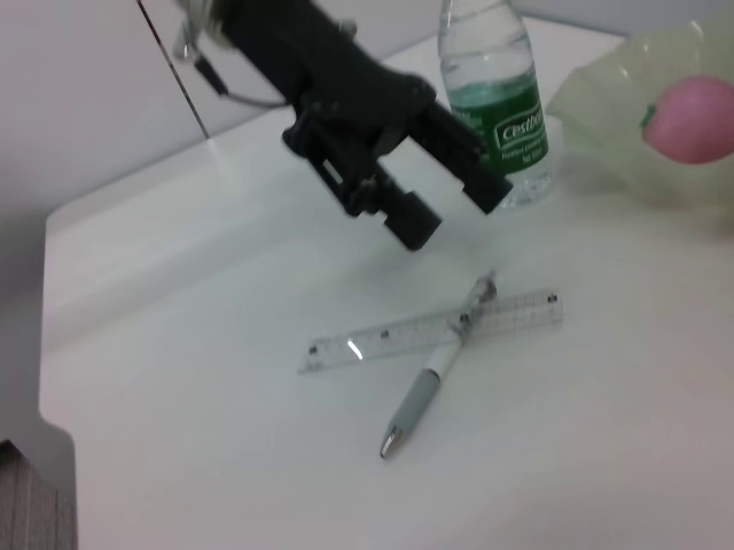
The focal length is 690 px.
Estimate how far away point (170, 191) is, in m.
0.735
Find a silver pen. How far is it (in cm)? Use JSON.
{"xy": [427, 384], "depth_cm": 37.1}
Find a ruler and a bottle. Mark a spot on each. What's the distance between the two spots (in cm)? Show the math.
Ruler: at (539, 308), depth: about 40.3 cm
Bottle: at (485, 52), depth: about 43.9 cm
Difference across the image: about 16.2 cm
Depth difference = 43.9 - 40.3 = 3.6 cm
Total distance = sqrt(difference across the image^2 + depth difference^2) = sqrt(16.2^2 + 3.6^2) = 16.6 cm
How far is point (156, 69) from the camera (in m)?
0.785
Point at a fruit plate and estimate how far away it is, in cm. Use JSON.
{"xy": [602, 102], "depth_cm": 50.6}
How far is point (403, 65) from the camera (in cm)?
83.8
